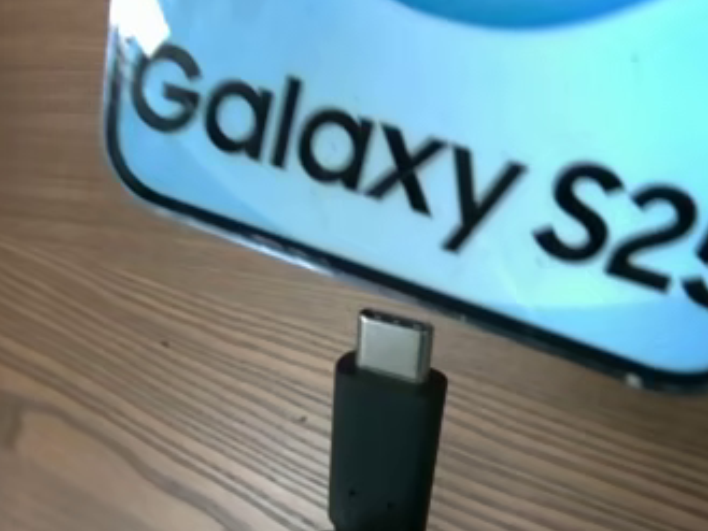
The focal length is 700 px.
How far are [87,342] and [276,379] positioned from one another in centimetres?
15.3

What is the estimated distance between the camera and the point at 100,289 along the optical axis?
1.445ft

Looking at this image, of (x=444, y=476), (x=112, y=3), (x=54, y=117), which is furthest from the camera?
(x=54, y=117)

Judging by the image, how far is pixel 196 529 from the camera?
40.1cm

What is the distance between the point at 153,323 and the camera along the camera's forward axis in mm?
417

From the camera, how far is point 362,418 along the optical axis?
79mm

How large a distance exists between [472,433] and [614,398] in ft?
0.214

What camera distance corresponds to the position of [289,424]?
14.32 inches

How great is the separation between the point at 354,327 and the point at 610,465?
133 mm

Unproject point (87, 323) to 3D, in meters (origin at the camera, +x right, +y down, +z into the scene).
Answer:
(-0.170, 0.038, 0.448)

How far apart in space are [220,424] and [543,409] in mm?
185

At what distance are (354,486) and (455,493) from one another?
9.89 inches

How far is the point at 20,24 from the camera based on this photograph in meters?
0.477

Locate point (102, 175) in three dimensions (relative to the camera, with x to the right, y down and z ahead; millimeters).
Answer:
(-155, -55, 438)

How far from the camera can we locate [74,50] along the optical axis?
1.475ft

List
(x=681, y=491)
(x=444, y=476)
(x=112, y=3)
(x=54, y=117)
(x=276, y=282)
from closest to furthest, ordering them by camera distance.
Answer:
(x=681, y=491), (x=444, y=476), (x=276, y=282), (x=112, y=3), (x=54, y=117)

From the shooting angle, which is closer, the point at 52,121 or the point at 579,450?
the point at 579,450

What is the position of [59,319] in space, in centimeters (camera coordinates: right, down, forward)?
(-19.4, 3.6, 46.2)

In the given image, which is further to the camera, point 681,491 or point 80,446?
point 80,446

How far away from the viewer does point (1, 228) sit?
493 millimetres

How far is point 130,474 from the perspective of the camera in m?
0.429

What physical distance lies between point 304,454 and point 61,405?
198 mm

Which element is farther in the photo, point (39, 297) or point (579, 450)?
point (39, 297)
